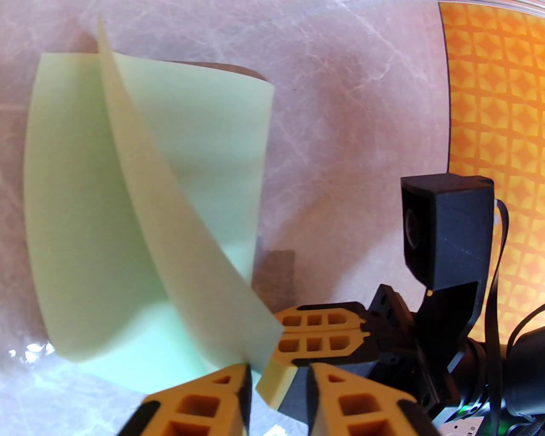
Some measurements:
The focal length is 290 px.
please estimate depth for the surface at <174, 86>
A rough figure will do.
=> Its depth is about 9 centimeters.
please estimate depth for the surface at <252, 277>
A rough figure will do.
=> Its depth is about 14 centimeters.
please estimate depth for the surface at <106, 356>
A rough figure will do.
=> Its depth is about 9 centimeters.
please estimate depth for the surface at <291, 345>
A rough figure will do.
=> Its depth is about 13 centimeters.
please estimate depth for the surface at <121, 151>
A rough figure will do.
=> Its depth is about 8 centimeters.
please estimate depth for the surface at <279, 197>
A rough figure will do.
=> Its depth is about 14 centimeters.
